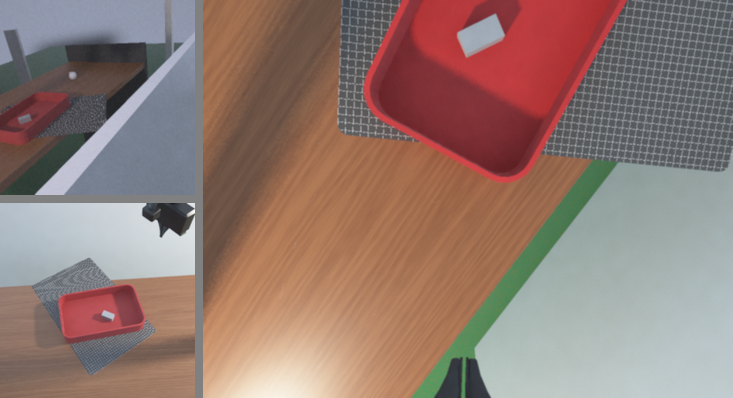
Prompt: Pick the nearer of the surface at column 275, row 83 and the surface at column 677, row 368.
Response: The surface at column 275, row 83.

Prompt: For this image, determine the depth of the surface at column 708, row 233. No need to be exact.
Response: 26 inches.

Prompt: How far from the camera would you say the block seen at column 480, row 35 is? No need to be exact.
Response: 14 inches.

